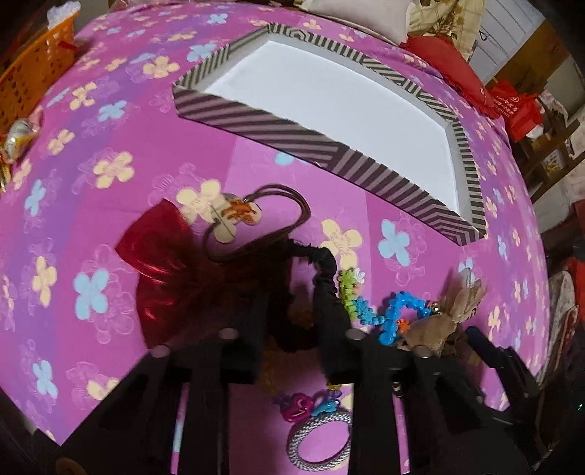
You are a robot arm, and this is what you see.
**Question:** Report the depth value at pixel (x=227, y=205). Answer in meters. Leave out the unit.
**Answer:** 0.148

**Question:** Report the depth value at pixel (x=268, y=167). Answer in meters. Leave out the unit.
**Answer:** 0.172

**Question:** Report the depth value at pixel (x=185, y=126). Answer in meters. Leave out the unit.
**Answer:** 0.168

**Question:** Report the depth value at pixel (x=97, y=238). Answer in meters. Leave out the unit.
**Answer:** 0.122

